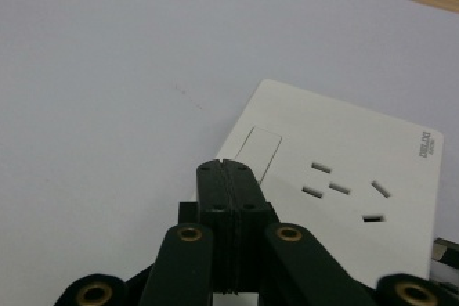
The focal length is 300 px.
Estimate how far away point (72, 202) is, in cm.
14.8
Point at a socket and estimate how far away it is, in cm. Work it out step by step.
Pixel: (343, 162)
Endpoints: (220, 151), (432, 217)
Apparent span = sqrt((432 - 220)**2 + (217 - 151)**2) = 222 px
Real span ~ 8.3 cm
Depth = focal length * real span / apparent span = 300 * 8.3 / 222 = 11.2 cm
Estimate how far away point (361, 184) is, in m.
0.118
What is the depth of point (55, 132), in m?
0.174
